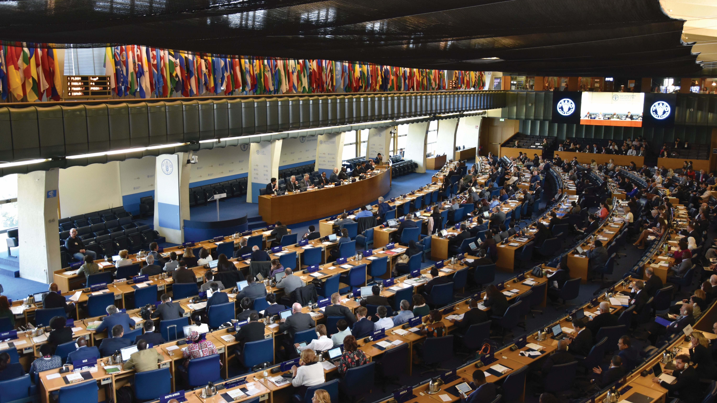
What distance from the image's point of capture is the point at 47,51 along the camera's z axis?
1319 cm

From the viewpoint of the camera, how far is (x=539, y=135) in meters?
38.1

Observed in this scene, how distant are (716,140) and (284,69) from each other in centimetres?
2644

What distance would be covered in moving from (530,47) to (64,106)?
33.5ft

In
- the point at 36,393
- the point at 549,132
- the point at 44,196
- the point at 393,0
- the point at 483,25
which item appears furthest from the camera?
the point at 549,132

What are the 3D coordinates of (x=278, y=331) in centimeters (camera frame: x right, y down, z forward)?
(-134, 218, 890)

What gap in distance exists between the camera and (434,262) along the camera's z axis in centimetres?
1490

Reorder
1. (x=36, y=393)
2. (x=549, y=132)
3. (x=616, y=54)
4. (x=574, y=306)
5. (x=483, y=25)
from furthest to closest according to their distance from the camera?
(x=549, y=132) → (x=574, y=306) → (x=616, y=54) → (x=36, y=393) → (x=483, y=25)

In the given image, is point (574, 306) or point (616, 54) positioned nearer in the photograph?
point (616, 54)

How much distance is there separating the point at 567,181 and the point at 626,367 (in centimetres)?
1703

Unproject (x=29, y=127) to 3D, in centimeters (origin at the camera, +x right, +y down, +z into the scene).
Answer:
(-713, -160, 1147)

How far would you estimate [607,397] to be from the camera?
666 cm

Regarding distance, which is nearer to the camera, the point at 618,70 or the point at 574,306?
the point at 574,306

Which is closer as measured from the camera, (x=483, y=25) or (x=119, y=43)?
(x=483, y=25)

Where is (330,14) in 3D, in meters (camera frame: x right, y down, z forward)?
(-0.25, -1.64, 4.64)

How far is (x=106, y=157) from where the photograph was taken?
1381 centimetres

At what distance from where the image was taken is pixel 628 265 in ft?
47.4

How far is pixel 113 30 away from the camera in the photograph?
207 inches

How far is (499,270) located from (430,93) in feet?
56.6

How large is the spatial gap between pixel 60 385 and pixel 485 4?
22.7ft

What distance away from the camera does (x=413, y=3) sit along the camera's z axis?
4.09 metres

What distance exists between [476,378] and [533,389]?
2.24 metres

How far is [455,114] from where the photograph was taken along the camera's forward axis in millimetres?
34000
